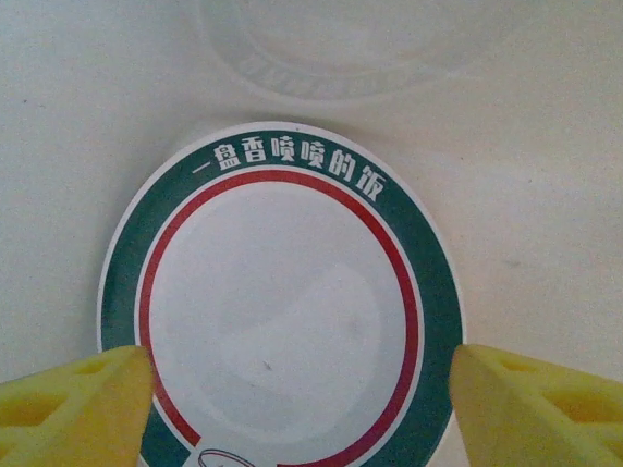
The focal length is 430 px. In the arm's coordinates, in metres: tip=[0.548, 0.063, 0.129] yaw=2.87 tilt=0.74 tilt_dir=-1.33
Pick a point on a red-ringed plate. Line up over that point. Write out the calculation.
Red-ringed plate: pixel (282, 304)
Where the gripper would land: (397, 323)
Gap right in the picture: about -0.055 m
Gap up in the picture: about 0.008 m
Picture right, in the arm's axes = (cos(yaw), sin(yaw)) = (cos(2.87), sin(2.87)) = (-0.963, 0.268)
Picture up, in the arm's axes = (-sin(yaw), cos(yaw)) = (-0.268, -0.963)
Move = gap right * picture right + gap up * picture up = -0.055 * (-0.963, 0.268) + 0.008 * (-0.268, -0.963) = (0.051, -0.022) m
Target = tip + move = (0.548, 0.063) + (0.051, -0.022) = (0.599, 0.041) m
Distance to move = sqrt(0.051^2 + (-0.022)^2) = 0.056 m
Lined up to begin with (within 0.02 m)? 0.056 >= 0.02, so no
